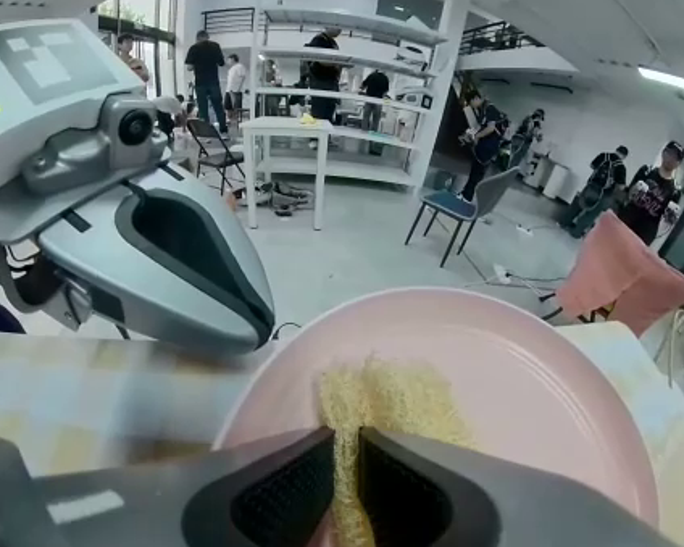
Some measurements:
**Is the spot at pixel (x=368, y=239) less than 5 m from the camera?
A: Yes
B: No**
A

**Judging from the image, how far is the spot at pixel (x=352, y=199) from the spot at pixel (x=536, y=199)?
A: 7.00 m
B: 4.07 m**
B

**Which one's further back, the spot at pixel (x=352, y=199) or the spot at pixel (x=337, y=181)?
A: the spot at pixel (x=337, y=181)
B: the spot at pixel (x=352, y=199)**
A

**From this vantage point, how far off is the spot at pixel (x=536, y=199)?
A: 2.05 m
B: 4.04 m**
B

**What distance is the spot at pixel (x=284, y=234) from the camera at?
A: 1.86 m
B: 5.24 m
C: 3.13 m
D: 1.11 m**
A

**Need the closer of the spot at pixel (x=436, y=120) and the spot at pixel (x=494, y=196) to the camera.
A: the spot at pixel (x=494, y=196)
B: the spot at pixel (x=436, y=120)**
A

